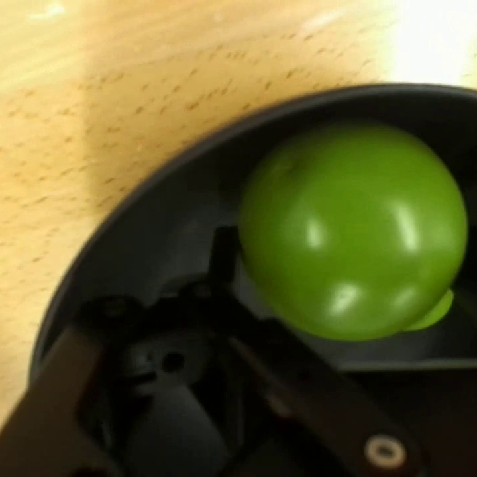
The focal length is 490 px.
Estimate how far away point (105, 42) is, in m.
0.143
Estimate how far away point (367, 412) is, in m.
0.075
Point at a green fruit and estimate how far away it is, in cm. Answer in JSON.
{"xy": [358, 218], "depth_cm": 12.6}
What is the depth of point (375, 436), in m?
0.070
